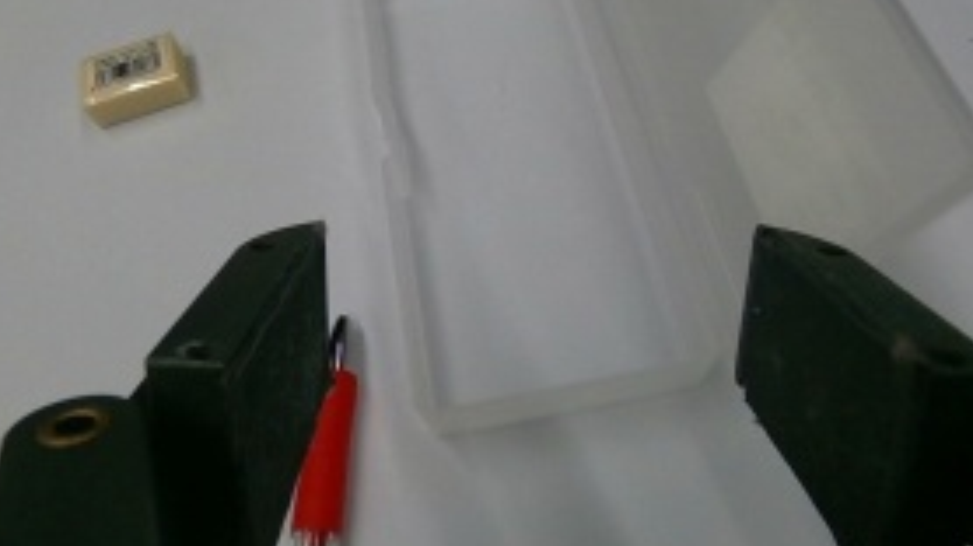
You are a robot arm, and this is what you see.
What distance is the small cream eraser from the camera at? [millimetres] No need to be exact. Digits only.
Answer: 249
The box is how far from the camera? [millimetres] No need to be exact. Digits only.
Answer: 228
Length of the small cream eraser (longest side)? [millimetres] No need to be exact. Digits only.
Answer: 35
I'm curious how wide the small cream eraser is. [millimetres] No need to be exact. Digits only.
Answer: 23
How far does the box at (659, 82) sit from the small cream eraser at (134, 75)? [millimetres] No need to be exact. Digits only.
Answer: 168
